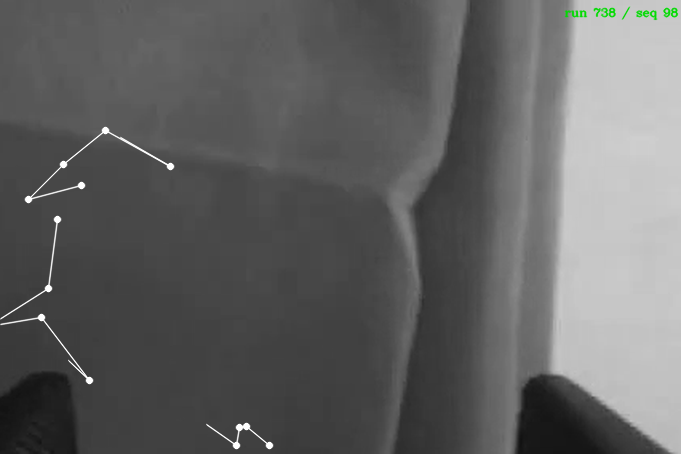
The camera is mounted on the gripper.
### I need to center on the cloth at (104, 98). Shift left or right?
left

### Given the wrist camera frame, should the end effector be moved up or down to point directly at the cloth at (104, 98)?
up

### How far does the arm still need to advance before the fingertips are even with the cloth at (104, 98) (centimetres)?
around 7.9 cm

